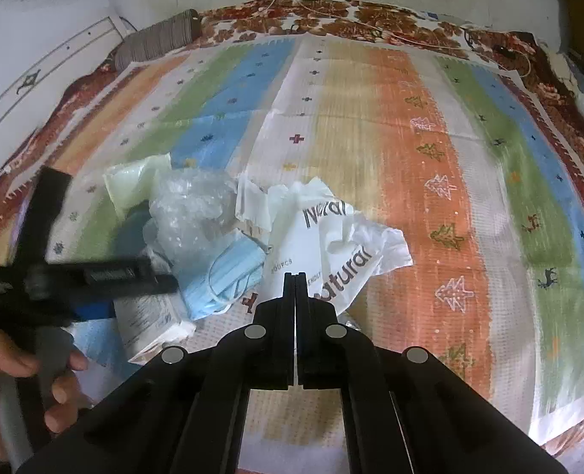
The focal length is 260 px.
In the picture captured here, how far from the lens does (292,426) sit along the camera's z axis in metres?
0.17

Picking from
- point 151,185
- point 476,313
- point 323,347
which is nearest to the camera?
point 323,347

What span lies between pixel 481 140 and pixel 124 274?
483 millimetres

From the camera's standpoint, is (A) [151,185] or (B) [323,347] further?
(A) [151,185]

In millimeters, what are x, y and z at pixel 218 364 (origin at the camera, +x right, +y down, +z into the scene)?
(-22, 38, 69)

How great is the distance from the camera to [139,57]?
0.70m

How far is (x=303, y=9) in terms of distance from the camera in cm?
68.5

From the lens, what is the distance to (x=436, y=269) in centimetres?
23.1

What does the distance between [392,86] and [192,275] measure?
1.541 ft

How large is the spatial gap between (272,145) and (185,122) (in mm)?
194

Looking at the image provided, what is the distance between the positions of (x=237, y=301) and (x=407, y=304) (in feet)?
0.51

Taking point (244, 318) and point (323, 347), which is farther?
point (244, 318)

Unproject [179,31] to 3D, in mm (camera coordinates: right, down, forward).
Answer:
(-434, -777, 700)

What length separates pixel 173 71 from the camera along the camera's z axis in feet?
1.88

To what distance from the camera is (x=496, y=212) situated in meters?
0.26

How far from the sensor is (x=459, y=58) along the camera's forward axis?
51.2 cm

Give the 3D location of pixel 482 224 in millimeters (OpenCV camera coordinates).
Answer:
(225, -11, 250)

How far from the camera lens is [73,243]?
11.26 inches

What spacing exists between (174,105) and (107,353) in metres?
0.47

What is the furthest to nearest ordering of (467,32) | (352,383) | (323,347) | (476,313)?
(467,32)
(476,313)
(323,347)
(352,383)

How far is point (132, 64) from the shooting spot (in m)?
0.69

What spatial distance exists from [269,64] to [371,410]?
62.8cm

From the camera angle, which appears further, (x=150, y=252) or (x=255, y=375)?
(x=150, y=252)
